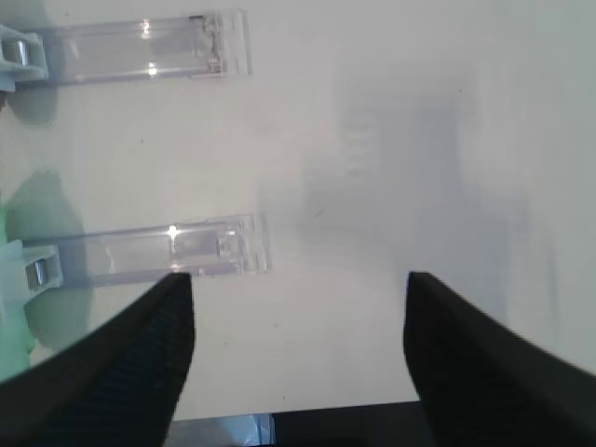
How far is the point at (x=42, y=57) to the point at (x=247, y=343)?
1) 213 mm
2) 346 mm
3) 131 mm
=> 1) 213 mm
In this photo, does the point at (x=195, y=84) lie less than 460 mm from the point the shot was taken from?
1) Yes
2) No
=> 1) Yes
In this picture, how far from the camera is the point at (x=141, y=300)?
1) 150 mm
2) 100 mm
=> 2) 100 mm
Is the point at (x=42, y=57) farther from the camera than the point at (x=116, y=399)?
1) No
2) Yes
=> 2) Yes
What's the camera's distance to the point at (x=50, y=263)?
1) 116 mm
2) 274 mm
3) 178 mm
4) 75 mm
=> 2) 274 mm
Need to know if the point at (x=247, y=343) is further from the camera than the point at (x=170, y=338).
1) No
2) Yes
=> 2) Yes
If you stretched a string from the point at (x=170, y=338) straight to the point at (x=141, y=300), how long would it be? Roughly is fine.
=> 11 mm
I'd like to know the distance between the point at (x=116, y=399) and the point at (x=50, y=263).
1) 234 mm
2) 650 mm
3) 390 mm
4) 140 mm
=> 1) 234 mm
